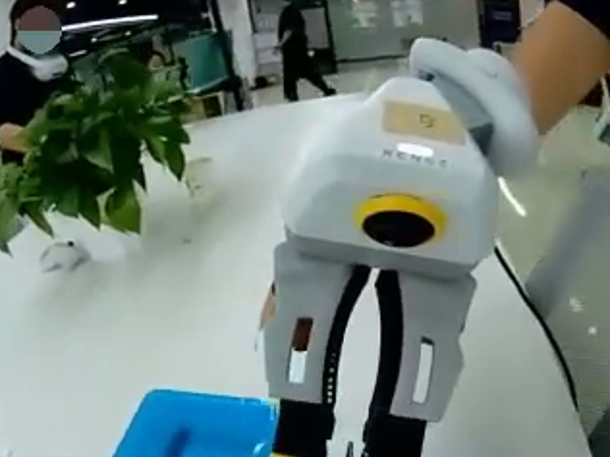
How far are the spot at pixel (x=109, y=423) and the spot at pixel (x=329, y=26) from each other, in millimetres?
6393 millimetres.

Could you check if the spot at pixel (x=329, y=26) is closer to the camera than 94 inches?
No.

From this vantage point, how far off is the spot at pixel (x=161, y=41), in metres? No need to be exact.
5.09 metres.

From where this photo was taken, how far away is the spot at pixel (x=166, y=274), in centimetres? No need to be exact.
58 centimetres.

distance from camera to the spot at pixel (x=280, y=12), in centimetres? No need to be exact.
578 centimetres.

